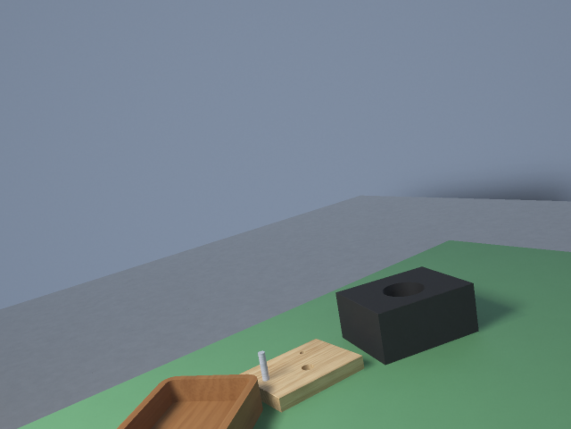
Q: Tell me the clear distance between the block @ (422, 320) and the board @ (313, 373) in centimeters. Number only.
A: 2
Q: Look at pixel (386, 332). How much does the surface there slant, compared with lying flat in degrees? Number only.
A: 90
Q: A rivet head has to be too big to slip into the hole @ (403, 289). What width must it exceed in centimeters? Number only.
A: 5
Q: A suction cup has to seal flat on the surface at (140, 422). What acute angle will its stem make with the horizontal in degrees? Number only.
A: 0
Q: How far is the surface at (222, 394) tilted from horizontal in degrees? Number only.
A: 90
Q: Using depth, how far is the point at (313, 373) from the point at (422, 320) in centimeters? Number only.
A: 13
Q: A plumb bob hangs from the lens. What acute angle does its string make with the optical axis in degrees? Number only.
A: 79
